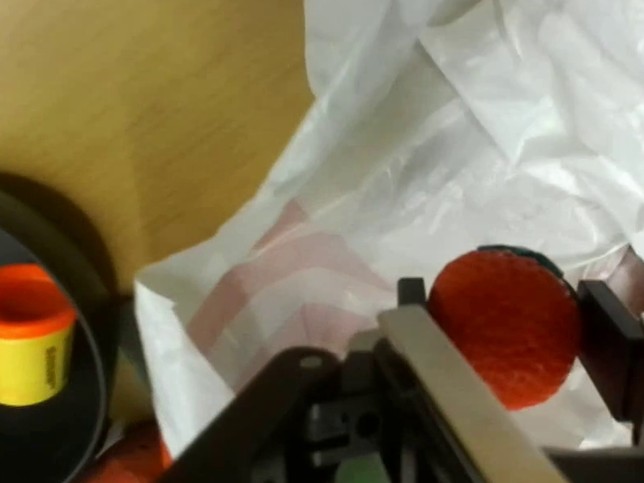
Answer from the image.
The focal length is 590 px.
Q1. Compute the depth of the round red plastic fruit @ 511,332 in camera coordinates. I need it in inches.
A1. 5.6 inches

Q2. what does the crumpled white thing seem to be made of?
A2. thin plastic

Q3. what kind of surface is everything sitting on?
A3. It looks like a light brown wooden tabletop.

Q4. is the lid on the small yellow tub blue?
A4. No, the lid on the yellow tub is orange-red.

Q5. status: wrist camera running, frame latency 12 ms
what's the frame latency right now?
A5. The frame latency is 12 ms.

Q6. Depth to the white plastic bag @ 474,174, please. I need it in inches.
A6. 10.9 inches

